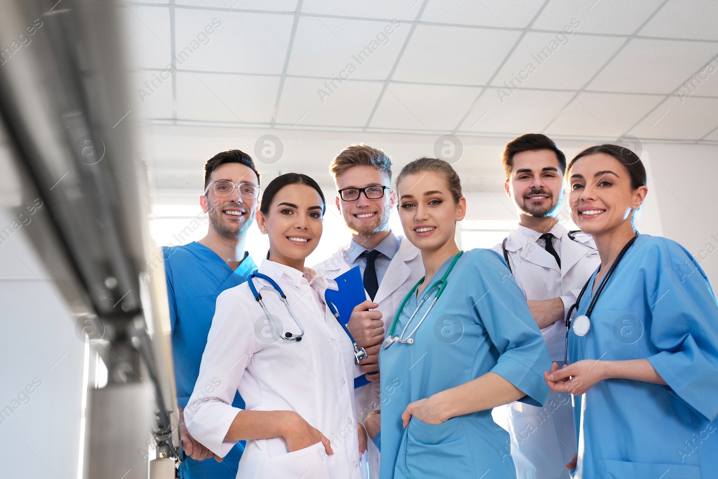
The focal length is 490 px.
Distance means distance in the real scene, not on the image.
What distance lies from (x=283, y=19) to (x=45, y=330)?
7.37ft

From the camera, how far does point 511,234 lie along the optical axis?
6.19 feet

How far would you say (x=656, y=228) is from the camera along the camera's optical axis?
4.80 metres

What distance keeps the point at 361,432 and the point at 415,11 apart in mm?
2759

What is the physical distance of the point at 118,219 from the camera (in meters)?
0.29

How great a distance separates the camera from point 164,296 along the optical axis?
43cm

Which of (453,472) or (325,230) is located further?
(325,230)

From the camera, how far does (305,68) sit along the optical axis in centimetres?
367

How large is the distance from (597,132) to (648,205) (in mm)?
896

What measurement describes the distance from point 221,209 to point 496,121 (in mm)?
3422

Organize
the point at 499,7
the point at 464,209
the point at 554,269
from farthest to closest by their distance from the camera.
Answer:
1. the point at 499,7
2. the point at 554,269
3. the point at 464,209

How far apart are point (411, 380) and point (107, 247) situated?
37.0 inches

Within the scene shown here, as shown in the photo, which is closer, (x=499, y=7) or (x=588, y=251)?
(x=588, y=251)

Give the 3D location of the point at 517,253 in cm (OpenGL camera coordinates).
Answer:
(58, -5, -181)

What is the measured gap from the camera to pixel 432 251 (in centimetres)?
133

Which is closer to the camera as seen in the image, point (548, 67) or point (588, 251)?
point (588, 251)

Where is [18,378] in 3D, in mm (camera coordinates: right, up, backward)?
(-1615, -659, -2340)

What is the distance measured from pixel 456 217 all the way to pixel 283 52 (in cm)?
258

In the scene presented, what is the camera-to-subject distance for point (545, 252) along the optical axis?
1.77m

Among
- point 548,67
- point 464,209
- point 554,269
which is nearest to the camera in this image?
point 464,209

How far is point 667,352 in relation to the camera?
1067 mm

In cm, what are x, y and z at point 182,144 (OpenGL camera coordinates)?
(-155, 84, -434)

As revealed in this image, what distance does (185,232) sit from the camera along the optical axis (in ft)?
12.6
